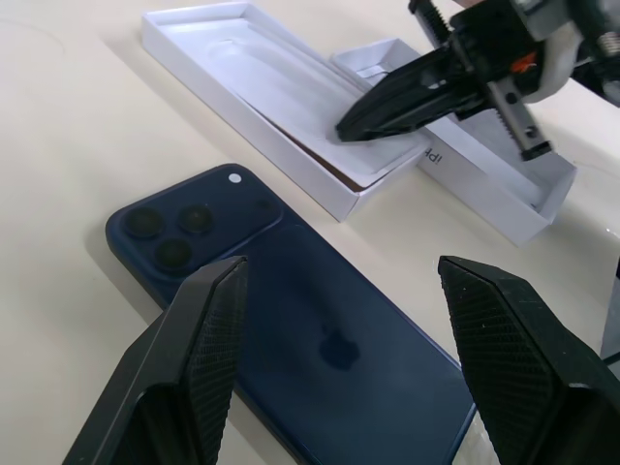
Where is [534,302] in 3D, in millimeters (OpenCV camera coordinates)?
(43, 13, 72)

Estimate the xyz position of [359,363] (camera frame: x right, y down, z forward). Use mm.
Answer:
(20, 53, 155)

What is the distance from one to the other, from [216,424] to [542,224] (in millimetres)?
237

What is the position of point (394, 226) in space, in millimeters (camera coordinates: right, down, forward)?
(48, -5, 219)

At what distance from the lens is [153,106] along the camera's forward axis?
0.21 meters

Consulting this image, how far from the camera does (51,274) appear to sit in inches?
5.54

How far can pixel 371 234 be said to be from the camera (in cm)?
20.9

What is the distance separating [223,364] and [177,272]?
8.1 centimetres

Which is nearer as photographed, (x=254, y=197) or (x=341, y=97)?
(x=254, y=197)

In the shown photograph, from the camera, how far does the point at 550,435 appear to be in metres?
0.06

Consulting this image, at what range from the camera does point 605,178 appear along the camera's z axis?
346mm

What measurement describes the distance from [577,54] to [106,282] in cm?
23.8

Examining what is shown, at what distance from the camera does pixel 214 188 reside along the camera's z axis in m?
0.18

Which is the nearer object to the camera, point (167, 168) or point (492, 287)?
point (492, 287)

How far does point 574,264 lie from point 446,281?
0.697 feet

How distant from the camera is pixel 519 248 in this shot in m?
0.25

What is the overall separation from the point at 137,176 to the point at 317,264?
0.311 feet

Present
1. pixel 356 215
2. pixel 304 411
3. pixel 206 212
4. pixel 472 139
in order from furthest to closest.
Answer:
pixel 472 139, pixel 356 215, pixel 206 212, pixel 304 411

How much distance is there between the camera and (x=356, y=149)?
0.23 m

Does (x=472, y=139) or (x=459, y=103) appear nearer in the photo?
(x=459, y=103)

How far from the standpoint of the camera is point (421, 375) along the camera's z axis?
16.1 centimetres

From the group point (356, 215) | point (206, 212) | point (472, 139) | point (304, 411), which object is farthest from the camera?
point (472, 139)

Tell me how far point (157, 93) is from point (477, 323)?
0.21 m
